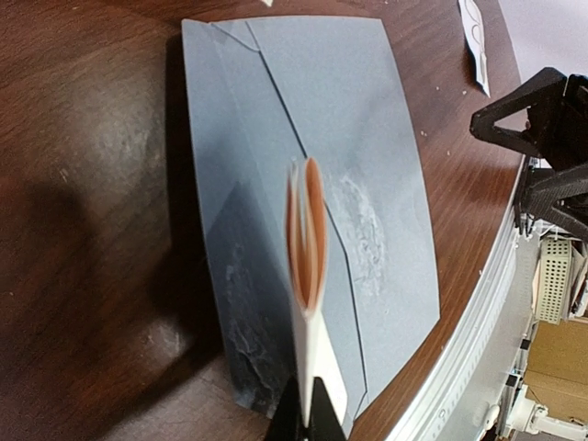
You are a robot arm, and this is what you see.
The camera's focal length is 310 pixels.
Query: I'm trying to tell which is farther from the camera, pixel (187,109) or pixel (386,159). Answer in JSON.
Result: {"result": "pixel (386,159)"}
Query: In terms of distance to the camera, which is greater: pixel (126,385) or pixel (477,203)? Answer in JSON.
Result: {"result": "pixel (477,203)"}
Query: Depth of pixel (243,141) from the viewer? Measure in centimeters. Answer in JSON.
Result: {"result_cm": 10.5}
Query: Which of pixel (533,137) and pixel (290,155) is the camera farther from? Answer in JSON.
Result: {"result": "pixel (533,137)"}
